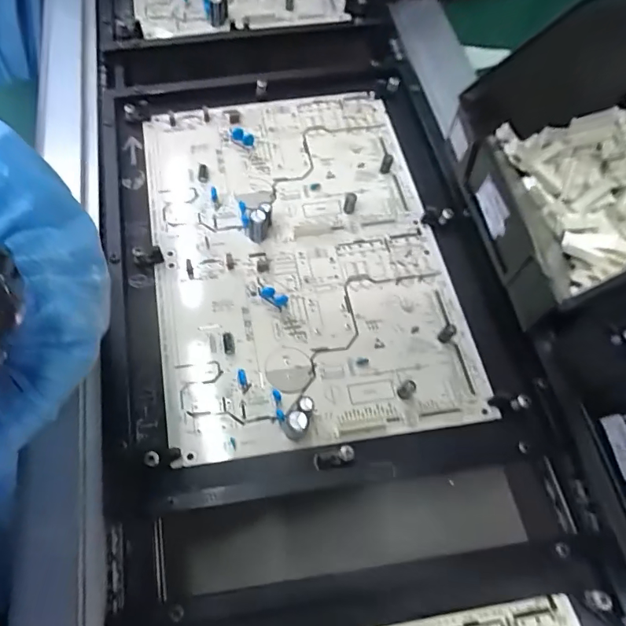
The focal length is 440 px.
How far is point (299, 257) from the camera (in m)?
0.301
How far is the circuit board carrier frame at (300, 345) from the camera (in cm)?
31.9
